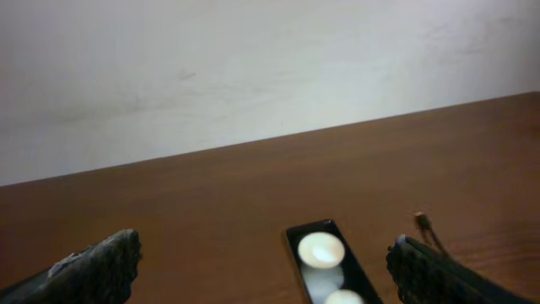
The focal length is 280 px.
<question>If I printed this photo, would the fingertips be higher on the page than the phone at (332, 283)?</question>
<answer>Yes.</answer>
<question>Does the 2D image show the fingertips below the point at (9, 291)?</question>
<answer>No.</answer>
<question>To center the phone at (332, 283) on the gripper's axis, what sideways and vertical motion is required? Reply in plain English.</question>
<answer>It needs 70 mm right and 193 mm down.</answer>
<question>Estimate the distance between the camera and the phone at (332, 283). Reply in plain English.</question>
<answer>It's 305 mm away.</answer>
